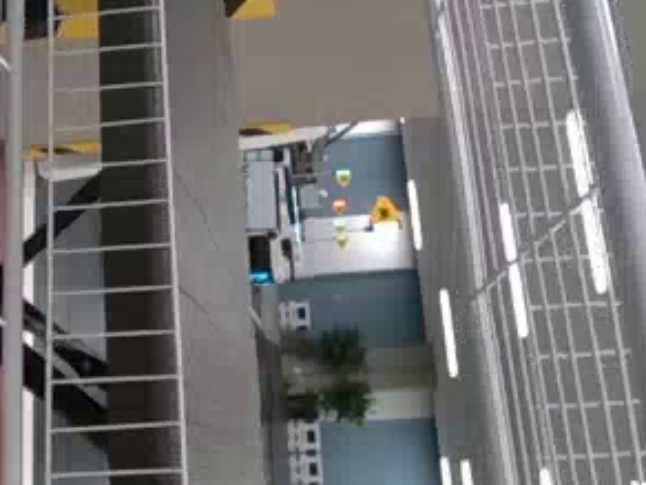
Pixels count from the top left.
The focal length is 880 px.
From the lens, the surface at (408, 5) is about 179.6 centimetres away.
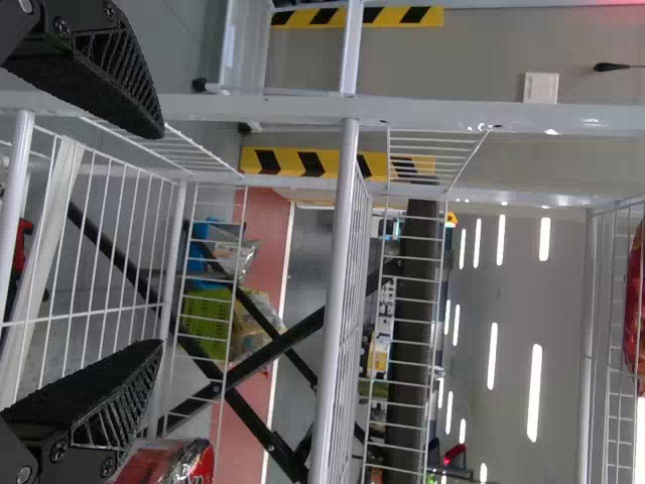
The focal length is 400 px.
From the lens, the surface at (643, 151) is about 137.8 centimetres away.
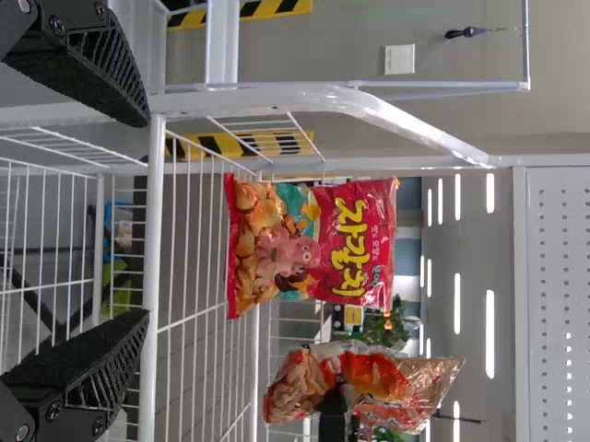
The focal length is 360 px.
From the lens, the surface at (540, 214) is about 44.8 centimetres away.
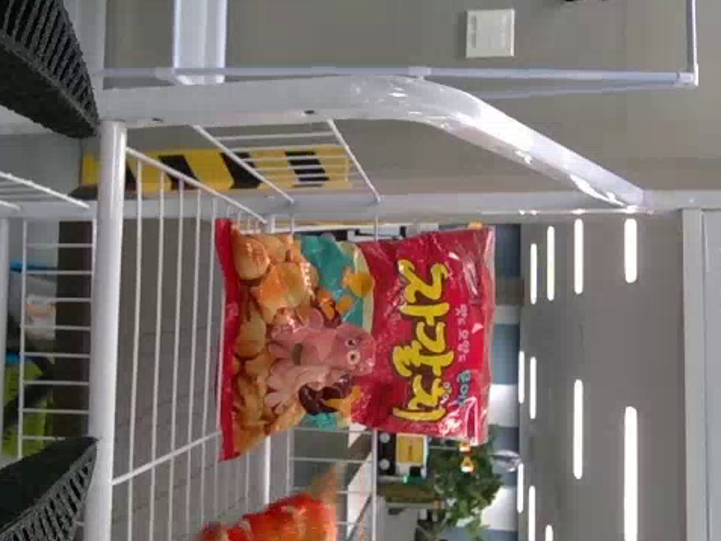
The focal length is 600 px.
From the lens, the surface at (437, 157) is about 156.7 centimetres away.
